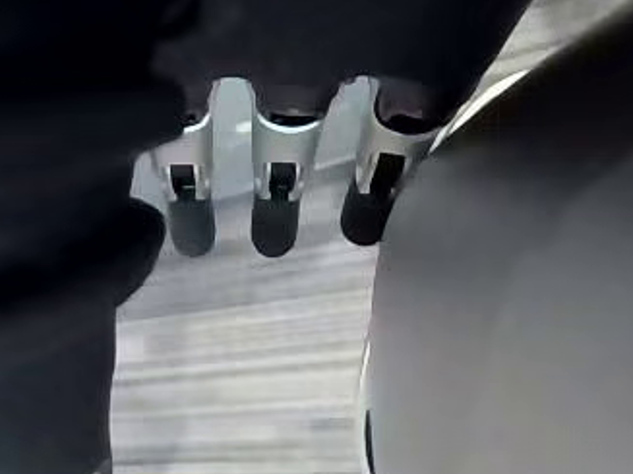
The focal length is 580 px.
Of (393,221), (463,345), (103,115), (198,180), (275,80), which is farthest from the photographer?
(198,180)

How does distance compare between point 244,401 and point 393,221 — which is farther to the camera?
point 244,401

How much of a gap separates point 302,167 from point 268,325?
0.568 metres

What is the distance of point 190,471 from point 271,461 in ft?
0.373

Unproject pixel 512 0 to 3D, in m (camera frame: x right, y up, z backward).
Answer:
(0.024, 0.029, -0.077)

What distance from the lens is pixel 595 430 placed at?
87mm

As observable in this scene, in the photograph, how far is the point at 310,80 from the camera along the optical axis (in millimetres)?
76

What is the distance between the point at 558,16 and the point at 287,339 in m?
0.459

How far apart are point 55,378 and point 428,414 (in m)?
0.064

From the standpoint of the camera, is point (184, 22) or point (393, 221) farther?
point (393, 221)

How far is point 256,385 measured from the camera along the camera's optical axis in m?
0.693

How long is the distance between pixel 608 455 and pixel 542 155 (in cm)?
4.6

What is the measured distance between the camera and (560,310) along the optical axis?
0.313 ft

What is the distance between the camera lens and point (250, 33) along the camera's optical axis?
65 mm

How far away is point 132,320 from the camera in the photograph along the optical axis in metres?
0.786

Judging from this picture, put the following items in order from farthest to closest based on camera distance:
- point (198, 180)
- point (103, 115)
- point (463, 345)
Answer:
point (198, 180) > point (463, 345) > point (103, 115)

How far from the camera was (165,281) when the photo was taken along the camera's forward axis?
78.0 centimetres

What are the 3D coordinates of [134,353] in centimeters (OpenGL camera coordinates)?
(-24.8, -15.8, -77.3)

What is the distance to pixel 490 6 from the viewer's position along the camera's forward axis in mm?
74

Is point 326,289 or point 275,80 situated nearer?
point 275,80

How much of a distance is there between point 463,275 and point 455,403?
2.1 centimetres

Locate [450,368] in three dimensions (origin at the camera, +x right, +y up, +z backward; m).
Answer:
(0.022, -0.022, -0.096)

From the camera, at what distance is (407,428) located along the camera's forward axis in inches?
4.02
